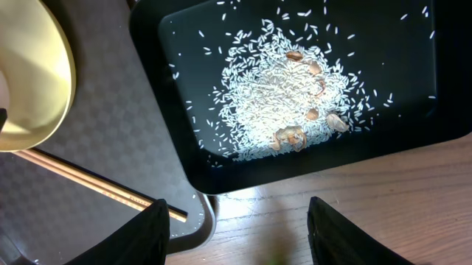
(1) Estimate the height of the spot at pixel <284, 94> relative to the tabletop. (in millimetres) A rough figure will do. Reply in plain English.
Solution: The spot at pixel <284, 94> is 15 mm above the tabletop.
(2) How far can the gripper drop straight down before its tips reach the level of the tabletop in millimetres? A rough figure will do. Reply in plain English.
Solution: The tool tip's height over the tabletop is 168 mm.
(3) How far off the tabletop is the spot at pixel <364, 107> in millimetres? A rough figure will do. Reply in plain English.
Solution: Measured up from the tabletop, the spot at pixel <364, 107> is at 0 mm.
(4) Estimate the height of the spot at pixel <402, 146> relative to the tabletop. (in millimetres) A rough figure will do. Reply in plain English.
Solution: Relative to the tabletop, the height of the spot at pixel <402, 146> is 24 mm.
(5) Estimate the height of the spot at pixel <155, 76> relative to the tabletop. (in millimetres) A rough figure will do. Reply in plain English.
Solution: The spot at pixel <155, 76> is 15 mm above the tabletop.
